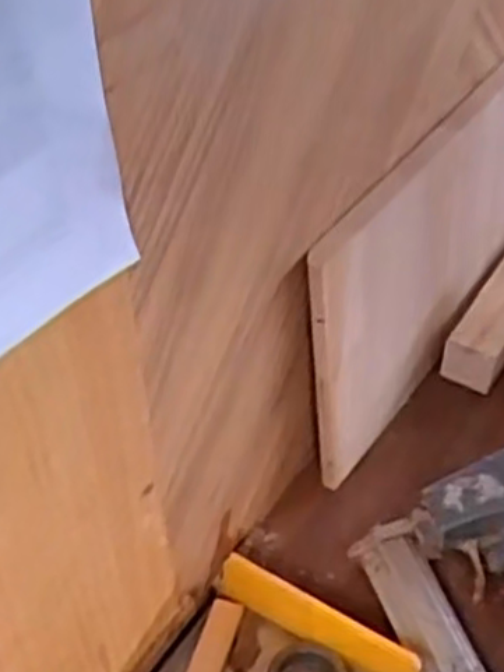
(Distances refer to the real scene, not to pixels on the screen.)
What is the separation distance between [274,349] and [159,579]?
15.0 centimetres

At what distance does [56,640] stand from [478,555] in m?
0.27

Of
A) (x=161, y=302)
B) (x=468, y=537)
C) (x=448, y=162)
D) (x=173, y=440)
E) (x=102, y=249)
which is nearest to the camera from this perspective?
(x=102, y=249)

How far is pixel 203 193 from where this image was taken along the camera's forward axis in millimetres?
437

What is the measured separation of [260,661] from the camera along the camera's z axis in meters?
0.59

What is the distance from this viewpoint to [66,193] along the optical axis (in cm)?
36.5

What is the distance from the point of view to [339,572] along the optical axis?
0.63m

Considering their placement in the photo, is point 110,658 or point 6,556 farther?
point 110,658

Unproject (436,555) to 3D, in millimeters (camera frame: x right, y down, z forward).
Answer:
(121, 144, 632)

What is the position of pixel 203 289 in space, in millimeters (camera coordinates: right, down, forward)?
(-24, -23, 488)

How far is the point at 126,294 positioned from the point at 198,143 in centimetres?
7.1

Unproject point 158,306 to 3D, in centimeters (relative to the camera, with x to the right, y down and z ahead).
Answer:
(-4.2, -1.3, 45.3)

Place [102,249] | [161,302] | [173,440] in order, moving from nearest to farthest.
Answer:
[102,249], [161,302], [173,440]

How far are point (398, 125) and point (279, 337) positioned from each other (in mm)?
162

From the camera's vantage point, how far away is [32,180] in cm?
35.0

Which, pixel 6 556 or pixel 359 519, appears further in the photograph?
pixel 359 519

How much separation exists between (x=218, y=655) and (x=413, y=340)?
0.29 m

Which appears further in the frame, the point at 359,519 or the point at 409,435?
the point at 409,435

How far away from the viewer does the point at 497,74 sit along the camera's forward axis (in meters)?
0.72

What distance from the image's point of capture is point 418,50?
2.046ft

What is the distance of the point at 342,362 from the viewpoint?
0.61 meters

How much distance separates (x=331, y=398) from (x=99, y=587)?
7.71 inches

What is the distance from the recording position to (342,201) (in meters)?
0.58
